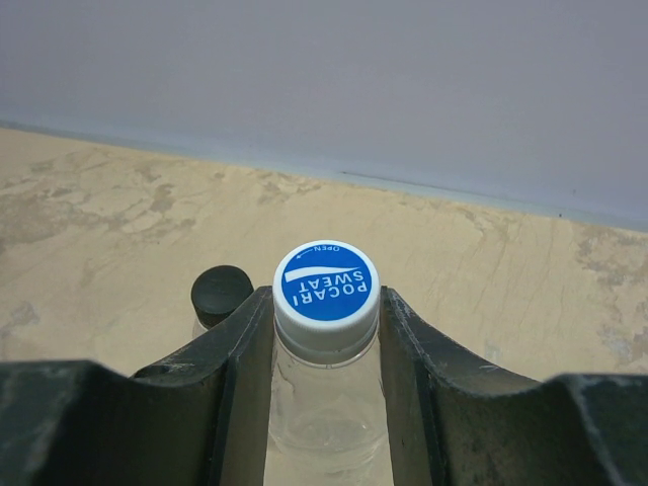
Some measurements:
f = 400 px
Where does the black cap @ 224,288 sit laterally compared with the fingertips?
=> Left: 0.050 m
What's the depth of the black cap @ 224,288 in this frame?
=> About 0.191 m
